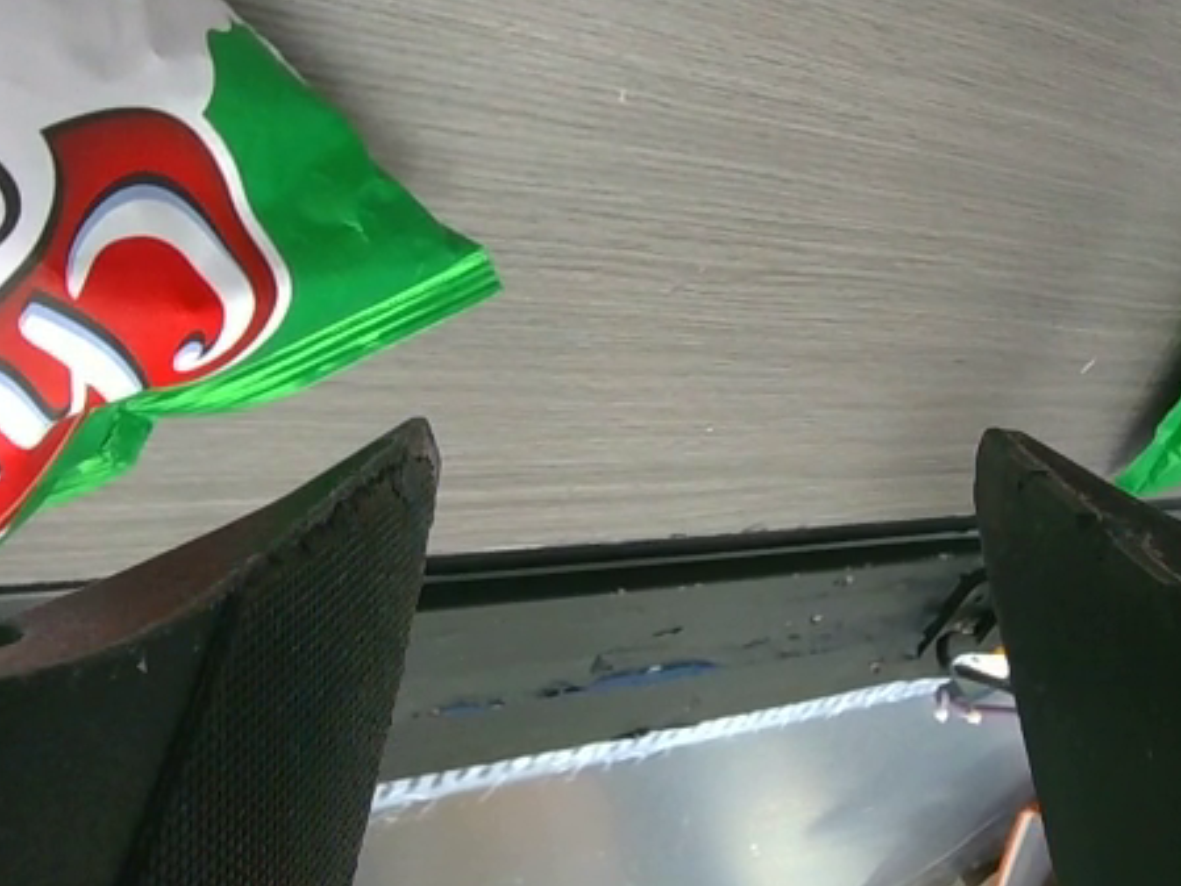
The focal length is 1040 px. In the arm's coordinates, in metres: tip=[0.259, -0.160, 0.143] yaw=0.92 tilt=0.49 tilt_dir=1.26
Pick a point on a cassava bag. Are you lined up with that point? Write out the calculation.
Cassava bag: at (143, 227)
Where the gripper would land: (462, 56)
Error right in the picture ≈ -0.066 m
Error up in the picture ≈ 0.016 m, ignoring height (the point only appears below the landing spot because of the viewpoint)
Picture right, in the arm's axes = (cos(yaw), sin(yaw)) = (cos(0.92), sin(0.92)) = (0.606, 0.796)
Picture up, in the arm's axes = (-sin(yaw), cos(yaw)) = (-0.796, 0.606)
Move = error right × picture right + error up × picture up = -0.066 × (0.606, 0.796) + 0.016 × (-0.796, 0.606) = (-0.053, -0.043) m
Target = tip + move = (0.259, -0.160) + (-0.053, -0.043) = (0.206, -0.203) m
Length of the move = √((-0.053)² + (-0.043)²) = 0.068 m
Lined up (within 0.02 m)? 0.068 ≥ 0.02, so no
